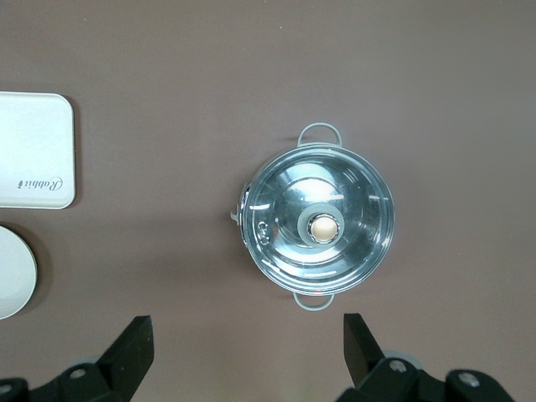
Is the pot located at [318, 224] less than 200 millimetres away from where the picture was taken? No.
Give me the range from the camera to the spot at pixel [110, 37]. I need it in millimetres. Close to 602 millimetres.
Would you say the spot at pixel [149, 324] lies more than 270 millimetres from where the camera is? No.
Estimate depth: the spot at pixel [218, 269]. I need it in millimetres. That's 651 millimetres.
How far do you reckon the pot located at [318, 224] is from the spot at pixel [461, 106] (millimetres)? roughly 402 millimetres
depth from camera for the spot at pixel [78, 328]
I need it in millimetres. Roughly 664 millimetres from the viewpoint.
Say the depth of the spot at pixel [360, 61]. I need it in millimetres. I'd estimate 608 millimetres.
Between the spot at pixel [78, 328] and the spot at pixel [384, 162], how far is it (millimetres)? About 707 millimetres.
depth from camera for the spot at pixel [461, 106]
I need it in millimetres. I'd say 617 millimetres.
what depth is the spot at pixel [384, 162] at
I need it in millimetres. 629 millimetres or so.
